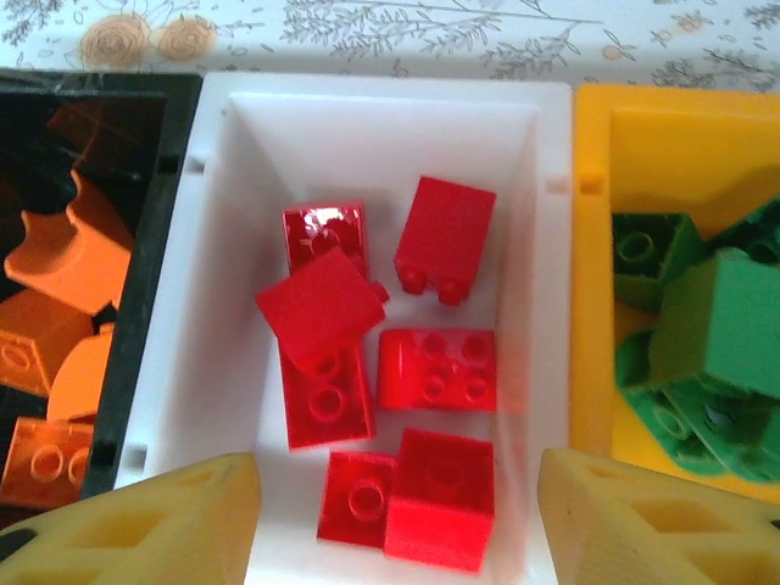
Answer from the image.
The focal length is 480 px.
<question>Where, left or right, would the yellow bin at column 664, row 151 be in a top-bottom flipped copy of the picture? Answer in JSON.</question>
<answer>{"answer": "right"}</answer>
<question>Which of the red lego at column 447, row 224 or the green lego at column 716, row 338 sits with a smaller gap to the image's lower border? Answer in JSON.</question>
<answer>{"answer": "the green lego"}</answer>
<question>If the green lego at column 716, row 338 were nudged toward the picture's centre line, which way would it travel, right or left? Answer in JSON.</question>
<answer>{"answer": "left"}</answer>
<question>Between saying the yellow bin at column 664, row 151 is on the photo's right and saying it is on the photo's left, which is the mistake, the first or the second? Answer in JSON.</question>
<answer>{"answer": "the second"}</answer>
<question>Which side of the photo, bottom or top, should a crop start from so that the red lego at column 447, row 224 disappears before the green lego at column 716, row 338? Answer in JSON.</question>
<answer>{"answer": "top"}</answer>
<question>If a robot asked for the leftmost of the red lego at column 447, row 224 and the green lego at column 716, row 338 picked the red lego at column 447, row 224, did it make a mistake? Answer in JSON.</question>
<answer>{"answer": "no"}</answer>
